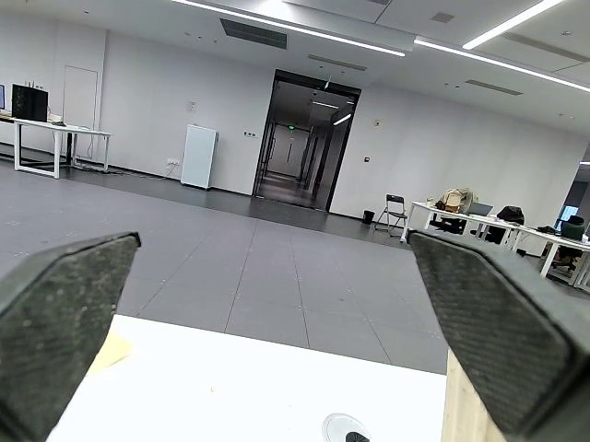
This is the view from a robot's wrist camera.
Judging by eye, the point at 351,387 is 15 inches from the camera.
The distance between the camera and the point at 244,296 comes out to 69 inches.
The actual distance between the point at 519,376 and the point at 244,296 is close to 69 inches.
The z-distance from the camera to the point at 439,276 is 3 inches.
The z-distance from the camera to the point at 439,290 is 3 inches.
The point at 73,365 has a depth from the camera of 3 inches.
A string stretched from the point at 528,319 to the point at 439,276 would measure 1 inch.
